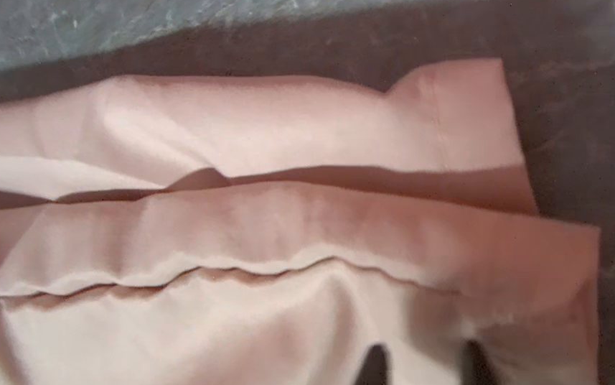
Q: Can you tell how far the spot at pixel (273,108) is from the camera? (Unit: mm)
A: 142 millimetres
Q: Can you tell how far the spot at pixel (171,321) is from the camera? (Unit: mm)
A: 163 millimetres
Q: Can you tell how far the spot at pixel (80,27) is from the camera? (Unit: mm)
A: 240 millimetres
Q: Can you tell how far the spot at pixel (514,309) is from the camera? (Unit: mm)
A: 102 millimetres
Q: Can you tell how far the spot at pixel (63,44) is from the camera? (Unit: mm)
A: 246 millimetres
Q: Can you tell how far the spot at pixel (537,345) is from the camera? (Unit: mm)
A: 104 millimetres
